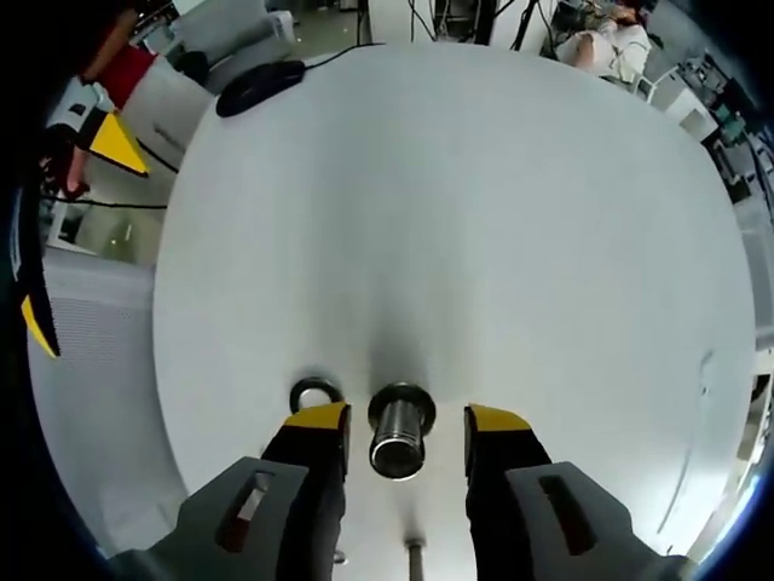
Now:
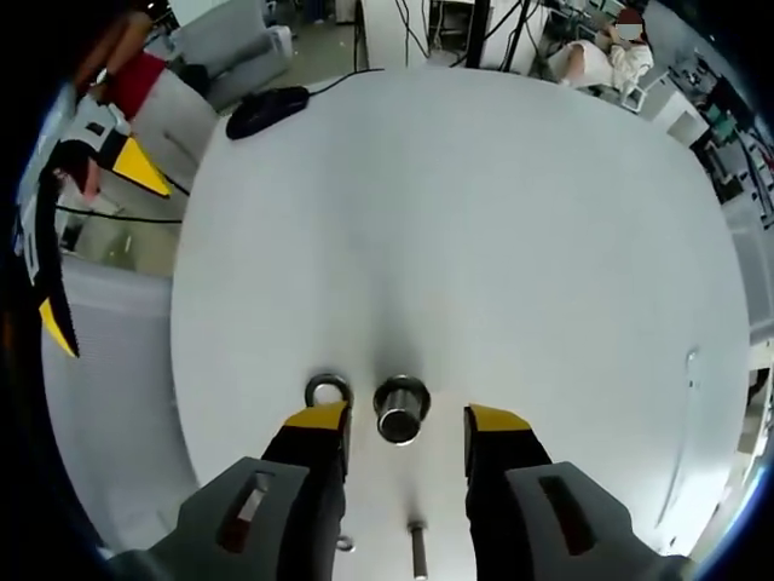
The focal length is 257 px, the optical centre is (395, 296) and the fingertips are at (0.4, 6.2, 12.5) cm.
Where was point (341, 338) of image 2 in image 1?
[332, 336]
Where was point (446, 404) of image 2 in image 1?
[450, 414]
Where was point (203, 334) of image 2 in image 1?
[186, 330]
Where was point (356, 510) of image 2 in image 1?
[353, 522]
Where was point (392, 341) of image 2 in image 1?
[391, 341]
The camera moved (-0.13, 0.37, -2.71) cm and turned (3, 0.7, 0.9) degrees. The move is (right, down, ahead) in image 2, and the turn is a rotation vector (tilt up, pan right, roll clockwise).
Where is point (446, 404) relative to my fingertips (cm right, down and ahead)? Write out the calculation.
In image 1: (450, 414)
Lens distortion: too large to triangulate
Depth by eye ≈ 16.2 cm
Right of the camera ≈ 3.5 cm
Down from the camera ≈ 7.4 cm
Offset = (right, down, depth) - fingertips = (3.5, 7.4, 16.2) - (0.4, 6.2, 12.5) = (3.1, 1.2, 3.7) cm
Between the fingers? no
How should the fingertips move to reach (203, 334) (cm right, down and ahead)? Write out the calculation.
In image 1: (186, 330)
Lens distortion: too large to triangulate
Depth by eye ≈ 17.9 cm
Right of the camera ≈ -17.0 cm
Down from the camera ≈ 3.4 cm
Offset = (right, down, depth) - fingertips = (-17.0, 3.4, 17.9) - (0.4, 6.2, 12.5) = (-17.4, -2.8, 5.4) cm
Between the fingers? no
